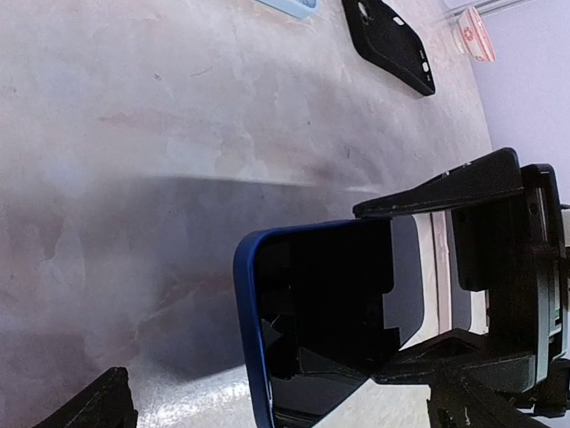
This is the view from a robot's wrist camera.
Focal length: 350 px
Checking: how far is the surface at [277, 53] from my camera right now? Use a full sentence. The estimated depth of the surface at [277, 53] from the camera is 7 in.
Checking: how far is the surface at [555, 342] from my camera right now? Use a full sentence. The estimated depth of the surface at [555, 342] from the camera is 5 in.
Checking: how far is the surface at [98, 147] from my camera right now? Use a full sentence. The estimated depth of the surface at [98, 147] from the camera is 4 in.
